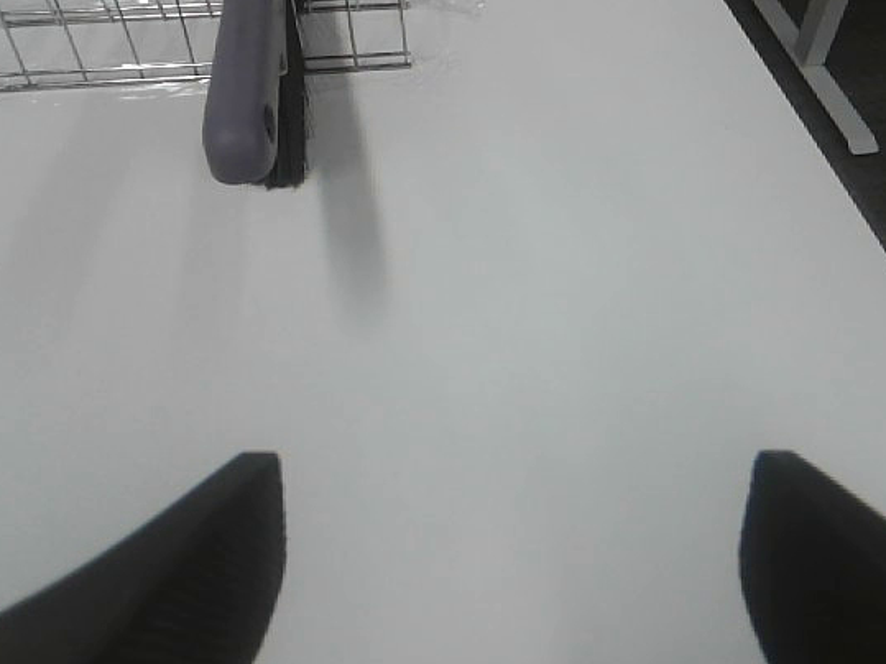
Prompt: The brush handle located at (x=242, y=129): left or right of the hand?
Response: For the brush handle located at (x=242, y=129), it's left.

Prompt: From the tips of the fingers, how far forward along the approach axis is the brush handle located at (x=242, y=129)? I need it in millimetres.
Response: About 236mm, forward only.

